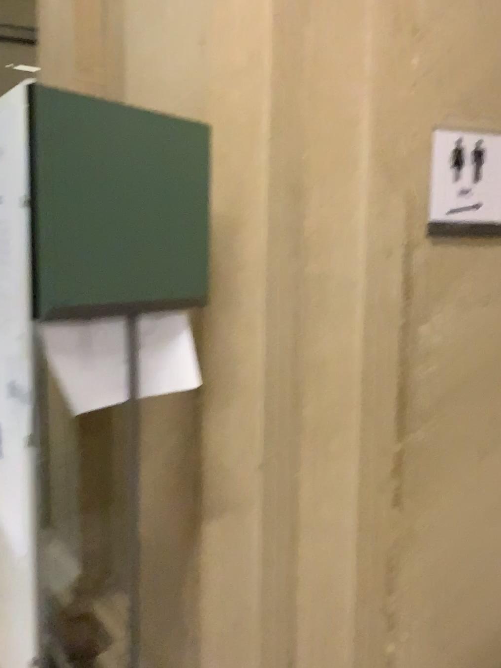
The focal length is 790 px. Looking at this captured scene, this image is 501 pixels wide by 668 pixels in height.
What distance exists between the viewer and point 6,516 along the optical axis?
2257 millimetres

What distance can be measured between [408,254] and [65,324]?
80 cm

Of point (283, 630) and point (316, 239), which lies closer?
point (316, 239)

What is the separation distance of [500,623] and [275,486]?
745mm

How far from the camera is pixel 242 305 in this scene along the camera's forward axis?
200 cm

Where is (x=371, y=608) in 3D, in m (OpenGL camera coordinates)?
(0.30, -0.68, -1.95)

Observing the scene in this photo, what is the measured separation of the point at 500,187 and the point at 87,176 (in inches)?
39.8

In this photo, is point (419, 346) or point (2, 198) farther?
point (2, 198)

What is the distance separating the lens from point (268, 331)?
197 centimetres

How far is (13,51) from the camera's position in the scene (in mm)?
3844

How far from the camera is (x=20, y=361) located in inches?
81.7

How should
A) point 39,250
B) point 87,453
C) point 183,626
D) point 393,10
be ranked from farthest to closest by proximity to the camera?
point 87,453 → point 183,626 → point 393,10 → point 39,250

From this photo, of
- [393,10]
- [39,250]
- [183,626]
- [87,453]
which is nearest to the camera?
[39,250]

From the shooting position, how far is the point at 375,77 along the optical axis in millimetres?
1856

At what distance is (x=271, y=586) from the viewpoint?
204cm

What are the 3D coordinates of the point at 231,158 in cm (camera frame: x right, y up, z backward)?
(-5, 43, -194)

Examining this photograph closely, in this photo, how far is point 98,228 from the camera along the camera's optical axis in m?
1.50

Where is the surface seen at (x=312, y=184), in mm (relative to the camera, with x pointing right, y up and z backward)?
(145, 349, -1849)

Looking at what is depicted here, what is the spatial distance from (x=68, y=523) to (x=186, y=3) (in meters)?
1.91

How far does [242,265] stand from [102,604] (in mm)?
1587

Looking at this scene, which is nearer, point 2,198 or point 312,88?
point 312,88

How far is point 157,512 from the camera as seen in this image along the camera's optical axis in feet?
7.31

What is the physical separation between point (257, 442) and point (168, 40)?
105 centimetres
